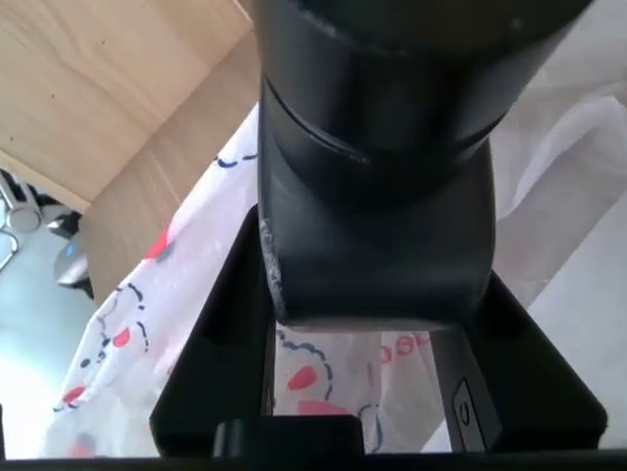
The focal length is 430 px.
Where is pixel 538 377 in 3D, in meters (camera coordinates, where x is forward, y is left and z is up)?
(0.075, -0.039, -0.025)

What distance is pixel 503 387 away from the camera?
73 mm

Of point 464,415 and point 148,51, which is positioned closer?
point 464,415

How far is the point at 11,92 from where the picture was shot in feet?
1.487

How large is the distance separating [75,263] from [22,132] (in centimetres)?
115.3

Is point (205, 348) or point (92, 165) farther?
point (92, 165)

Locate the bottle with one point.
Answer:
[380,157]

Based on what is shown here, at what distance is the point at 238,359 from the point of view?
7.8 cm

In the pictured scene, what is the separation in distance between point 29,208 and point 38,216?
3.9 cm

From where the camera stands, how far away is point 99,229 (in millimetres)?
487

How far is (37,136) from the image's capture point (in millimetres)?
482

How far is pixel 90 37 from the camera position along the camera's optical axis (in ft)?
1.518

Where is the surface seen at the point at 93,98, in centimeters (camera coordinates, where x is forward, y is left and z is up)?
(48.9, 25.5, 15.8)

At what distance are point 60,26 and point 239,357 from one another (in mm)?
512

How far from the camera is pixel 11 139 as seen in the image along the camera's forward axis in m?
0.471

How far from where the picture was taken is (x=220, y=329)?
84mm

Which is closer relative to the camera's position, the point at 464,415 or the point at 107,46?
the point at 464,415

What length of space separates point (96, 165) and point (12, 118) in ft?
0.318
